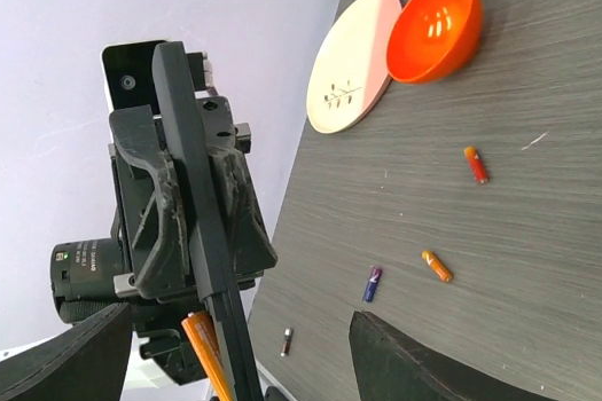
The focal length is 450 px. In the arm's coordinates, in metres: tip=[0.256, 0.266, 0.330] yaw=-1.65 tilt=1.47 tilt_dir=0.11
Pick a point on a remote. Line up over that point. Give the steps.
Remote: at (206, 249)
Where the gripper would land: (239, 313)
Offset right in the image ~ 0.006 m, ignoring height (the point only appears left of the landing spot because of the viewpoint)
Offset up in the image ~ 0.018 m
Image right, in the arm's axes = (cos(yaw), sin(yaw)) = (cos(-1.65), sin(-1.65)) = (-0.079, -0.997)
Image up, in the arm's axes = (-sin(yaw), cos(yaw)) = (0.997, -0.079)
Move = offset right * image right + offset up * image up = 0.006 * (-0.079, -0.997) + 0.018 * (0.997, -0.079) = (0.017, -0.007) m
Target = tip + move = (0.256, 0.266) + (0.017, -0.007) = (0.273, 0.259) m
Length of the move = sqrt(0.017**2 + (-0.007)**2) = 0.018 m
Lined up already (within 0.02 m)? 0.018 < 0.02, so yes
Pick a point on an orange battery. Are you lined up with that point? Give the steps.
Orange battery: at (206, 356)
Where the gripper would land: (239, 313)
Offset right in the image ~ -0.021 m
Offset up in the image ~ -0.010 m
Image right, in the arm's axes = (cos(yaw), sin(yaw)) = (cos(-1.65), sin(-1.65)) = (-0.079, -0.997)
Image up, in the arm's axes = (-sin(yaw), cos(yaw)) = (0.997, -0.079)
Move = offset right * image right + offset up * image up = -0.021 * (-0.079, -0.997) + (-0.010) * (0.997, -0.079) = (-0.008, 0.022) m
Target = tip + move = (0.256, 0.266) + (-0.008, 0.022) = (0.248, 0.288) m
Length of the move = sqrt((-0.008)**2 + 0.022**2) = 0.023 m
Lined up (within 0.02 m)? 0.023 >= 0.02, so no
